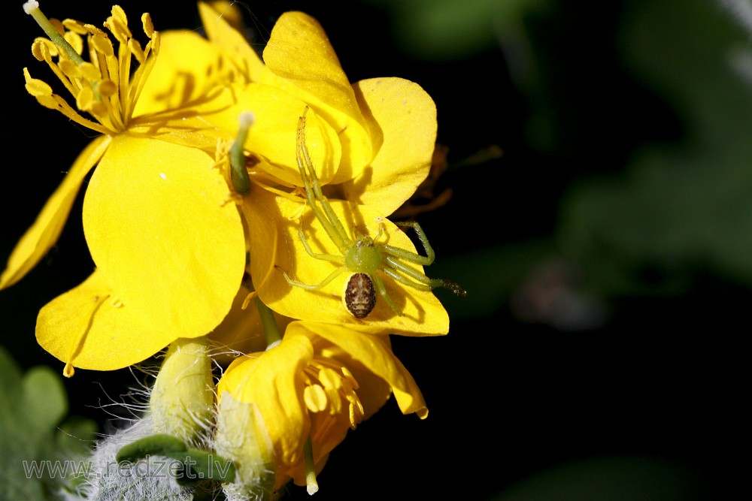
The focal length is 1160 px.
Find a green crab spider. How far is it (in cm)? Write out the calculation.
Position in the image: (361, 249)
Edge pixels: (296, 135), (401, 314)
Span in the image = √((401 − 296)² + (314 − 135)²) = 208 px
Physical span ≈ 1.1 cm
Distance = focal length × physical span / span in the image = 1160 × 1.1 / 208 = 6.1 cm
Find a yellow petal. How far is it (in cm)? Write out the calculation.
Position in the image: (311, 270)
Edge pixels: (242, 208), (448, 330)
Span in the image = √((448 − 242)² + (330 − 208)²) = 239 px
Physical span ≈ 1.2 cm
Distance = focal length × physical span / span in the image = 1160 × 1.2 / 239 = 5.8 cm
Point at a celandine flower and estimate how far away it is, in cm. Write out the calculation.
Position in the image: (341, 152)
Edge pixels: (205, 6), (401, 333)
Span in the image = √((401 − 205)² + (333 − 6)²) = 381 px
Physical span ≈ 2.0 cm
Distance = focal length × physical span / span in the image = 1160 × 2.0 / 381 = 6.1 cm
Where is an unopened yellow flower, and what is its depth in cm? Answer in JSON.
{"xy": [316, 390], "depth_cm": 5.5}
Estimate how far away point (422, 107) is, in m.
0.059
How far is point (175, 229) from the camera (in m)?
0.056
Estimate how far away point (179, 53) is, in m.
0.063
